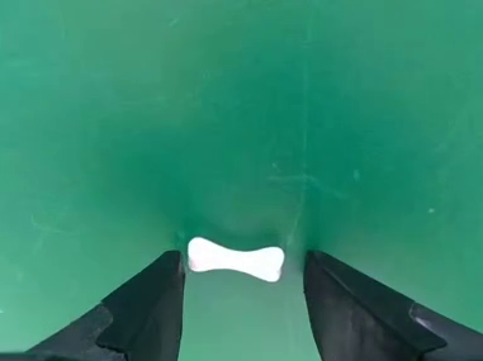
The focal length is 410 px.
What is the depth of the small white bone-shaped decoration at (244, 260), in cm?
10.6
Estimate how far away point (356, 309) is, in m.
0.075
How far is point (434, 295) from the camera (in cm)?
10.0
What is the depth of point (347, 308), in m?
0.079
